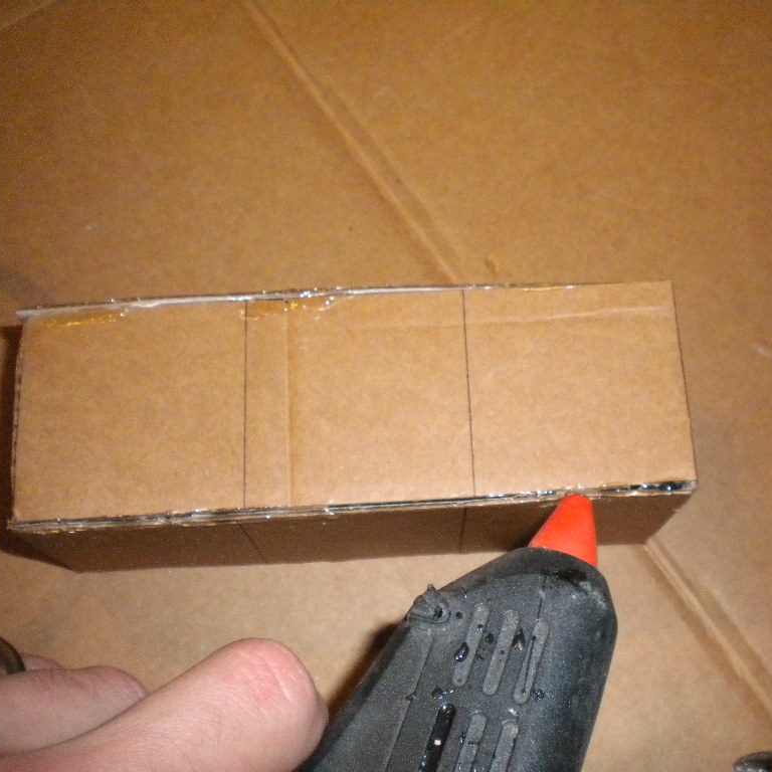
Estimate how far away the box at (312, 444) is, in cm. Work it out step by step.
Opposite edges: (13, 440), (687, 407)
True span: about 17.9 cm
Span in pixels = sqrt((687 - 13)^2 + (440 - 407)^2) = 675 px
Focal length: about 1040 px
Distance = focal length * true span / span in pixels = 1040 * 17.9 / 675 = 27.6 cm
